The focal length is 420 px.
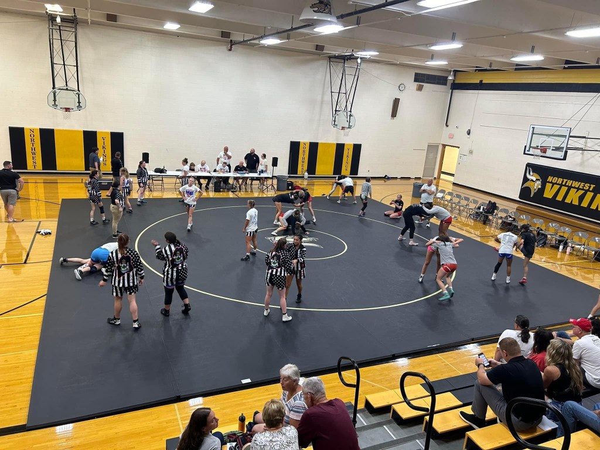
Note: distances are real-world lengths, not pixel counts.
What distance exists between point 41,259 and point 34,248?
0.87 metres

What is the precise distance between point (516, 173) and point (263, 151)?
44.9 feet

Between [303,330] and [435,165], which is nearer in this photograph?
[303,330]

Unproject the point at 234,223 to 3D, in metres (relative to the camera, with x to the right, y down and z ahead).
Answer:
(-2.28, -0.05, 14.63)

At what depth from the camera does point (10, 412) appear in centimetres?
558

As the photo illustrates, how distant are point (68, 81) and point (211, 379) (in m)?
17.3

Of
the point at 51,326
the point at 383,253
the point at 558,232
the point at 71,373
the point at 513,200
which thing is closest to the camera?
the point at 71,373

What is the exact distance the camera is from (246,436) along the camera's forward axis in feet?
13.7

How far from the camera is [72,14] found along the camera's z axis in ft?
55.4

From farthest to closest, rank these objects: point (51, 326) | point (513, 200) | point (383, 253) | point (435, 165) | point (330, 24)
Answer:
point (435, 165) → point (513, 200) → point (383, 253) → point (330, 24) → point (51, 326)

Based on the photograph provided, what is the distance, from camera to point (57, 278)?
31.4 feet

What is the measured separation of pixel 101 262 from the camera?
9859 mm

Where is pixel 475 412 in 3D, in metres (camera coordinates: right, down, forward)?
(2.13, 2.28, 5.12)

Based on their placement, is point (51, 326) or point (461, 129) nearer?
point (51, 326)

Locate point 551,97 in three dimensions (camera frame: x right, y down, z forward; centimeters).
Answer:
(1238, -627, 2080)

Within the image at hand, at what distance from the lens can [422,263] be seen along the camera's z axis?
1252cm

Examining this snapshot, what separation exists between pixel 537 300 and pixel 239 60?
1740cm

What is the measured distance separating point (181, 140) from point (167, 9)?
28.3 ft

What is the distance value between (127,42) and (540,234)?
19510mm

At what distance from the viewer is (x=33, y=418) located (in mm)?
5480

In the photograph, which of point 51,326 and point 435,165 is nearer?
point 51,326

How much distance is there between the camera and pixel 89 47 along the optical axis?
1859 centimetres

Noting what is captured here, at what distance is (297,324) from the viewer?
8398 mm
